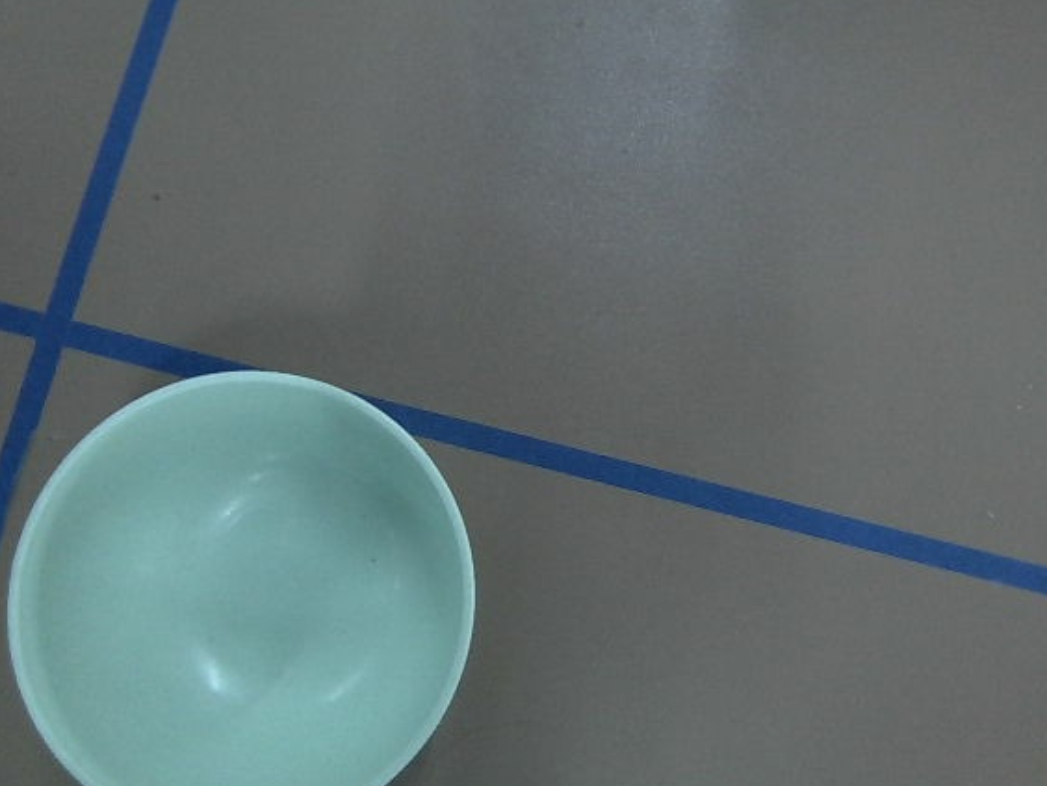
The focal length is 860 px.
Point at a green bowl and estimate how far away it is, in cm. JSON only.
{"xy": [242, 595], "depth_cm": 29.1}
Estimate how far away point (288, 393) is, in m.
0.263
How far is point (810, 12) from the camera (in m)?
0.335
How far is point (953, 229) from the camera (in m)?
0.329
